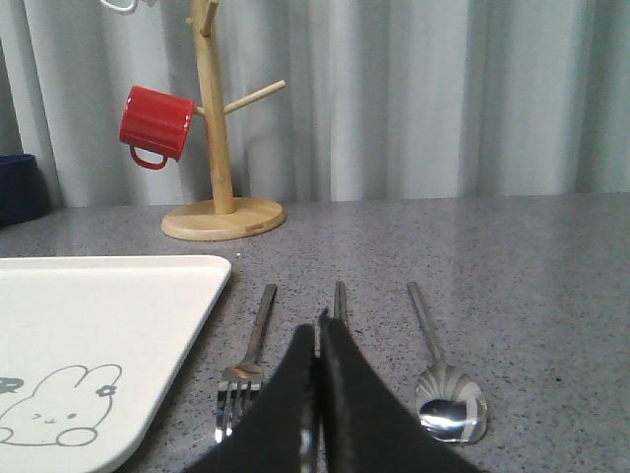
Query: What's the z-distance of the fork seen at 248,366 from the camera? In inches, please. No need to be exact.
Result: 11
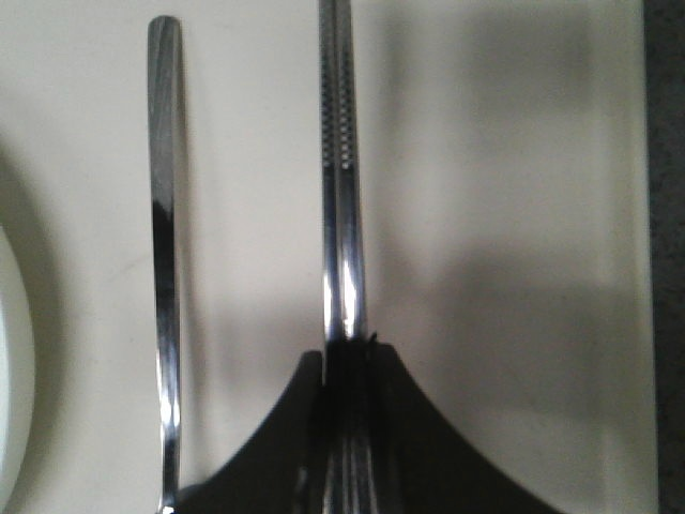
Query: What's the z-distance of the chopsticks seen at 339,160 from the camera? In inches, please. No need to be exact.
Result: 5
